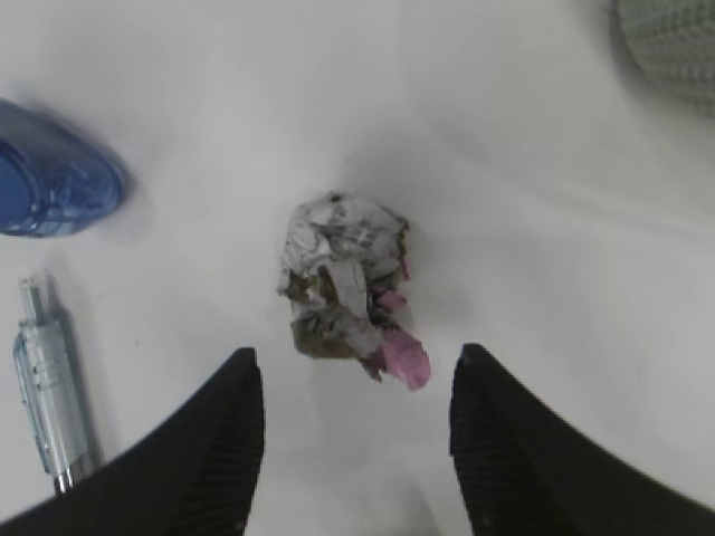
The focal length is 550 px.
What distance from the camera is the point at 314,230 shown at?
134mm

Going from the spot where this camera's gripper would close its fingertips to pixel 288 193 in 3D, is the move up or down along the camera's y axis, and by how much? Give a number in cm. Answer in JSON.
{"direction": "up", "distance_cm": 4.1}

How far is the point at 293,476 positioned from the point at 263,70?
0.121 meters

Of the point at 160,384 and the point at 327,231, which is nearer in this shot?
the point at 327,231

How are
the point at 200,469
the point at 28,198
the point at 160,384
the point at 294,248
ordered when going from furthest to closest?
the point at 160,384, the point at 294,248, the point at 28,198, the point at 200,469

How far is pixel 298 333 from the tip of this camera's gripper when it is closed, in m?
0.021

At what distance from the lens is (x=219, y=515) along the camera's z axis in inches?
3.33

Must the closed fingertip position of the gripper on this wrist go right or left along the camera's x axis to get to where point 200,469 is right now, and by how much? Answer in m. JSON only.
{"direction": "left", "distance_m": 0.020}

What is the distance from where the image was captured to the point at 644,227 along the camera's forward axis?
0.155 meters

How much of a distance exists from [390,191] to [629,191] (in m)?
0.066

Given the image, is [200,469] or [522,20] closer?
[200,469]

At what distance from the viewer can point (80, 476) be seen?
6.44 inches

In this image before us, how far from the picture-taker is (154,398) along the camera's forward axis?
0.167m

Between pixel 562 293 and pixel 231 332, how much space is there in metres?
0.097

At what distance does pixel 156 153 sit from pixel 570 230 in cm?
11.8

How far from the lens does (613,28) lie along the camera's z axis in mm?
146

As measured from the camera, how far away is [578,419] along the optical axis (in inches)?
6.51

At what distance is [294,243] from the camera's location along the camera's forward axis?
0.463ft

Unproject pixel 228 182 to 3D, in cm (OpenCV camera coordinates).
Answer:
(-3.7, -1.8, 15.5)

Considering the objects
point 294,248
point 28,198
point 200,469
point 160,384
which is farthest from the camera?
point 160,384

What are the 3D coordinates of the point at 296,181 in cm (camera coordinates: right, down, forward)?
(-1.8, -1.9, 15.5)

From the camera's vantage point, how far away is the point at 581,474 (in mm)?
72

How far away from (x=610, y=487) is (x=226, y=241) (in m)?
0.118

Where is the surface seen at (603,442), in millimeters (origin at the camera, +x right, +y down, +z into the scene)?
(74, 59, 167)

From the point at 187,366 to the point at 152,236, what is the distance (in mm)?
40

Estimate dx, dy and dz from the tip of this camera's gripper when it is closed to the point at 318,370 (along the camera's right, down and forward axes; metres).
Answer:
(-0.011, 0.011, 0.043)
